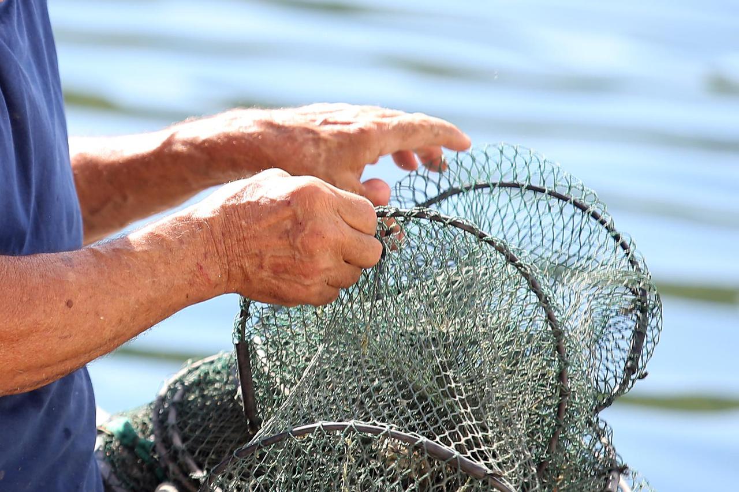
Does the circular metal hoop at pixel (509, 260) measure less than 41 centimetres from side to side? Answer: Yes
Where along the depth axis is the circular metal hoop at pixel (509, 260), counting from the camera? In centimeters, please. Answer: 107.2 centimetres
